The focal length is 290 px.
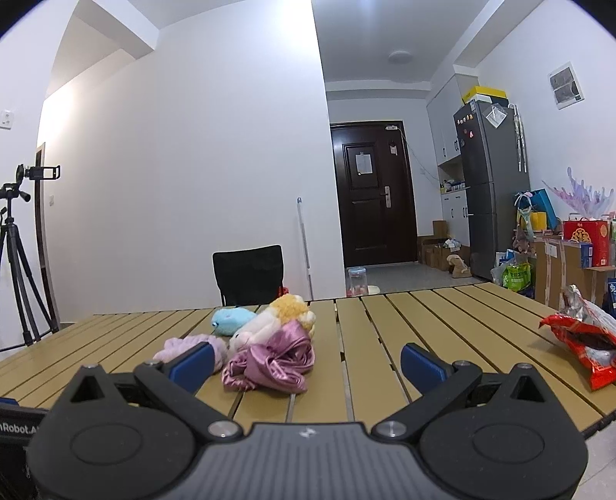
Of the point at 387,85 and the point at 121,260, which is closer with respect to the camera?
the point at 121,260

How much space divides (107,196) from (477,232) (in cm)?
349.0

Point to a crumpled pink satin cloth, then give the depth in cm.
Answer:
(272, 364), 28.9 cm

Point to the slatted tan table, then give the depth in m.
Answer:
[443, 331], 0.409 m

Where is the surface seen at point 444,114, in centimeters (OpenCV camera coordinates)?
(183.2, -224.1, 311.8)

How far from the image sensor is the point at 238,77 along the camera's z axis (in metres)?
1.66

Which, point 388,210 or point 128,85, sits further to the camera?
point 388,210

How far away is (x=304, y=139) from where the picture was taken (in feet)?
5.69

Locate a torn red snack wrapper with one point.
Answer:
(581,342)

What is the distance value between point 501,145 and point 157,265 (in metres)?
3.19

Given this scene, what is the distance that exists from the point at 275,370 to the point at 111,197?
2.38m

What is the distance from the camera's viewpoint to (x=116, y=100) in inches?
67.51

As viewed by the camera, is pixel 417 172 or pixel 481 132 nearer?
pixel 481 132

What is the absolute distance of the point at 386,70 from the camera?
3163mm

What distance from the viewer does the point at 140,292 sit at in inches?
78.40

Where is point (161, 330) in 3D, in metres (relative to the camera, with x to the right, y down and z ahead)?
(-0.321, 0.114, 0.554)

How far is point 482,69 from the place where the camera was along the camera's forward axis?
2.27m

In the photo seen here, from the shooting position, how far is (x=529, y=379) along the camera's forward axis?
6.7 centimetres

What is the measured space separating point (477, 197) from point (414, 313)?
101.69 inches

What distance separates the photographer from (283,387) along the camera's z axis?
11.14 inches
